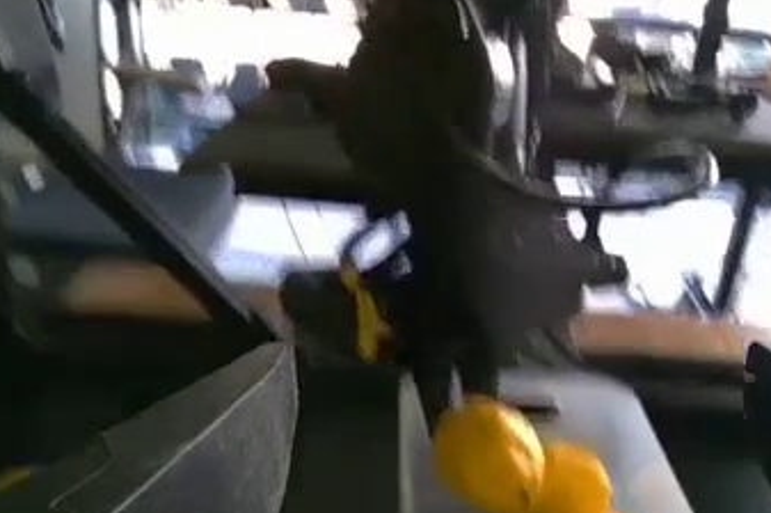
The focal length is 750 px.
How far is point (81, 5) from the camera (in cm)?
269.6
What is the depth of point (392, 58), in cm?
27.7
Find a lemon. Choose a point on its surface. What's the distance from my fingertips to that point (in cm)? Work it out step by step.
Where the fingertips would meet: pixel (537, 373), depth ≈ 10.9 cm
Lemon: pixel (488, 447), depth ≈ 37.3 cm
Ahead = object depth − fingertip depth = 37.3 − 10.9 = 26.4 cm
Right of the fingertips ≈ 0.1 cm
Down from the fingertips ≈ 8.2 cm
Total distance = √(ahead² + right² + down²) = √(26.4² + 0.1² + 8.2²) = 27.6 cm
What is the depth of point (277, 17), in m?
2.748
